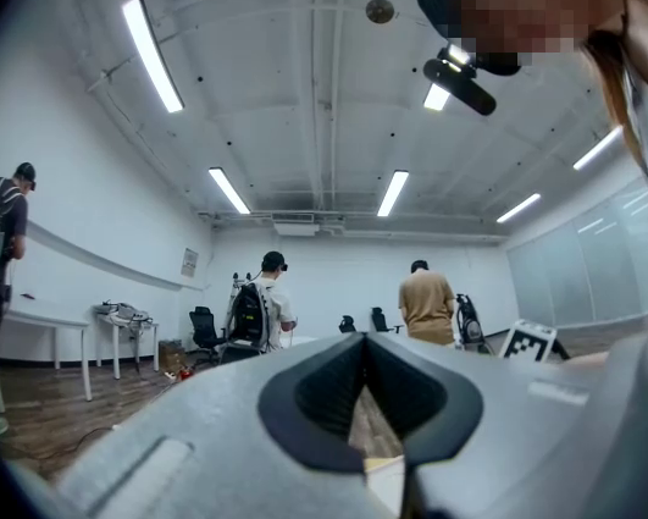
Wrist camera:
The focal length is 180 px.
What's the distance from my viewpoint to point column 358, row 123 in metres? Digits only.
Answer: 2.06
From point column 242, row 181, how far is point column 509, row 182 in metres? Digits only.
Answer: 5.40
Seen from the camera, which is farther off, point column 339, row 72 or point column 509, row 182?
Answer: point column 509, row 182
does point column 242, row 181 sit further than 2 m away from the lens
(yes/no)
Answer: yes
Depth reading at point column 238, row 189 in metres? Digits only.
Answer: 3.21
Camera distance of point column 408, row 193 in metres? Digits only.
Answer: 3.50
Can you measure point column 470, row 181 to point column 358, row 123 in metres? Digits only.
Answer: 2.74
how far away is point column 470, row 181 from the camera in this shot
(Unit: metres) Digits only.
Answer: 2.88
